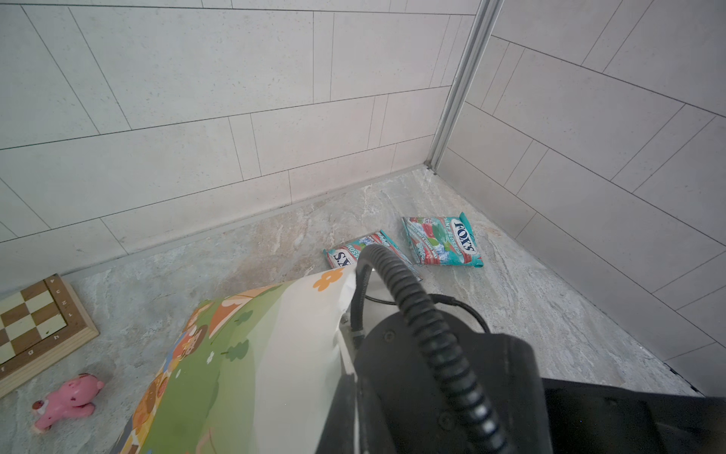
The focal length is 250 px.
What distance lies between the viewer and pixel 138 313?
15.69 inches

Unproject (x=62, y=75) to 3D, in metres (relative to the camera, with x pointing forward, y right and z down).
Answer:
(0.306, -0.347, -0.190)

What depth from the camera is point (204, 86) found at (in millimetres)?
388

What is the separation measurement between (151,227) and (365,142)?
0.485 metres

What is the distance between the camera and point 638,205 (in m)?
0.461

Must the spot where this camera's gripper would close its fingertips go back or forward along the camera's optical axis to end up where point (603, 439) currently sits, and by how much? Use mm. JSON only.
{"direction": "forward", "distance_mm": 18}

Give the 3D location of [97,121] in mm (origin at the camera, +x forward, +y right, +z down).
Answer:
(348, -348, -156)

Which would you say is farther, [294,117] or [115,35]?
[294,117]

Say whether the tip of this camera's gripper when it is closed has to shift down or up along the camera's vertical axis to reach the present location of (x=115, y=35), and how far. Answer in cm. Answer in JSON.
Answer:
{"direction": "up", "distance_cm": 28.7}

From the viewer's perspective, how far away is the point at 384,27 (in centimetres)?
47.5

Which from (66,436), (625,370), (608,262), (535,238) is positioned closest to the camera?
(66,436)

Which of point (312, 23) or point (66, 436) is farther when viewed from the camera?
point (312, 23)

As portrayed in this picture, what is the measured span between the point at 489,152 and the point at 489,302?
1.253ft

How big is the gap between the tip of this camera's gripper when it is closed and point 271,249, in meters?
0.441

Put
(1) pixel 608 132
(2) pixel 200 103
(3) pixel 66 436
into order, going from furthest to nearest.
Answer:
1. (1) pixel 608 132
2. (2) pixel 200 103
3. (3) pixel 66 436

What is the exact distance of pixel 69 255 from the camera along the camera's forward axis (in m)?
0.432

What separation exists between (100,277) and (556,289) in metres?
0.852

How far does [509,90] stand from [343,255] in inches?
20.61

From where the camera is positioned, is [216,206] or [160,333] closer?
[160,333]

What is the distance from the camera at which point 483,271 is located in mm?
527

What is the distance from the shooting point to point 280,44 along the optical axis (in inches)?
15.98

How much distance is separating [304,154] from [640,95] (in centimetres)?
60.3

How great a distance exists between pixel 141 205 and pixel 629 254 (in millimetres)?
914

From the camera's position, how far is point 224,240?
1.661 feet

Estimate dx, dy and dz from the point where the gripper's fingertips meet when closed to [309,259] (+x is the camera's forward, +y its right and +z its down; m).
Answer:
(0.404, -0.082, -0.018)

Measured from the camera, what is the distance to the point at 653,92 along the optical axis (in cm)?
41.1

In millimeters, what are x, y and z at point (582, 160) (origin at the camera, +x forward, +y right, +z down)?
(508, 465, -153)
